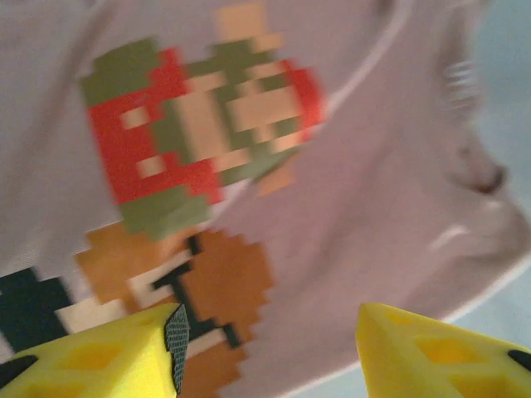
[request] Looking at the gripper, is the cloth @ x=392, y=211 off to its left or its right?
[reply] right
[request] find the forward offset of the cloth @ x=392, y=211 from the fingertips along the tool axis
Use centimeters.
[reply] 9.6
